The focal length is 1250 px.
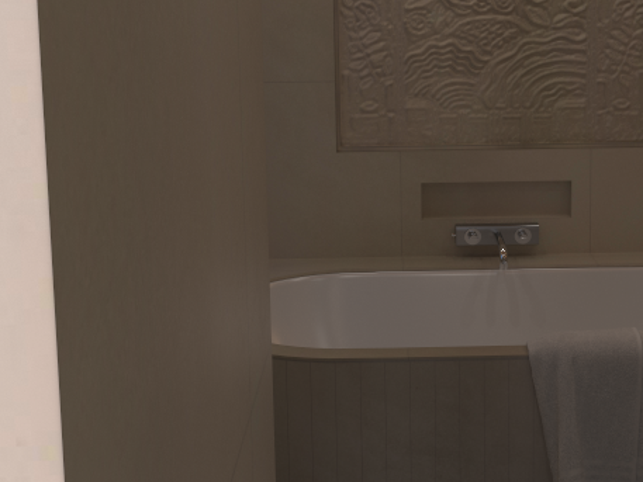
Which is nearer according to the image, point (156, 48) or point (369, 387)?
point (156, 48)

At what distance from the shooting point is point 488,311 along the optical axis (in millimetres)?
4051

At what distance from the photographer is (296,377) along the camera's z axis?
10.7 ft

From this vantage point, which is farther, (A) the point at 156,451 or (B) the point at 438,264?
(B) the point at 438,264

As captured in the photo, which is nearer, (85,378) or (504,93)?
(85,378)

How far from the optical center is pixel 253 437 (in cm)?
114

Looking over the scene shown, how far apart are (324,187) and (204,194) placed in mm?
3355

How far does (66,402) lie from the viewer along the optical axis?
0.49m

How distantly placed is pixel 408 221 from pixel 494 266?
339mm

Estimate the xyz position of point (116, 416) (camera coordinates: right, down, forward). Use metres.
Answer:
(-0.09, 0.08, 0.57)

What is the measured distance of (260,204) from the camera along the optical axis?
1.22 meters

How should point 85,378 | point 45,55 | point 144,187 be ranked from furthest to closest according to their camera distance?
1. point 144,187
2. point 85,378
3. point 45,55

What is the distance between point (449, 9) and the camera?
4.06 metres

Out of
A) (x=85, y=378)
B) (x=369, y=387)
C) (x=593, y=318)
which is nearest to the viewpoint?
(x=85, y=378)

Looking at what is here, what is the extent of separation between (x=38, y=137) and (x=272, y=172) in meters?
3.74

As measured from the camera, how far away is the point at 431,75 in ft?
13.5

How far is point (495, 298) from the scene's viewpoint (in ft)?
13.3

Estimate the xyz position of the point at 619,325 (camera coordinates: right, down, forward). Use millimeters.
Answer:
(969, 276, 4024)

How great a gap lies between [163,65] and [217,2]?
0.76 feet

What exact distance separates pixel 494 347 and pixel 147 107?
269cm

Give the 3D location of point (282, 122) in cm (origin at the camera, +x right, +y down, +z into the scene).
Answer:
(-13, -39, 415)

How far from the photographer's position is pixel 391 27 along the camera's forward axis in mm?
4085

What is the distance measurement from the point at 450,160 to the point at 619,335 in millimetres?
1142
